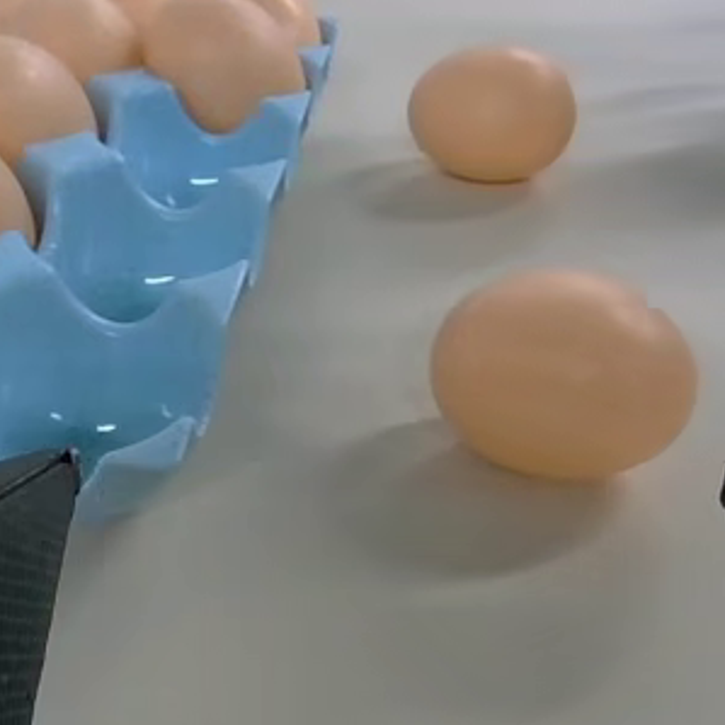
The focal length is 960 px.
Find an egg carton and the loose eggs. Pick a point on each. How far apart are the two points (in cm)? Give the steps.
Egg carton: at (86, 340), depth ≈ 18.8 cm
Loose eggs: at (561, 372), depth ≈ 17.2 cm
Difference across the image ≈ 9.0 cm
Depth difference = 18.8 − 17.2 = 1.6 cm
Distance = √(difference across the image² + depth difference²) = √(9.0² + 1.6²) = 9.1 cm
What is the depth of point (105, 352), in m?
0.188
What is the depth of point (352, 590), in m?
0.174
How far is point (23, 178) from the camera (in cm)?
22.2
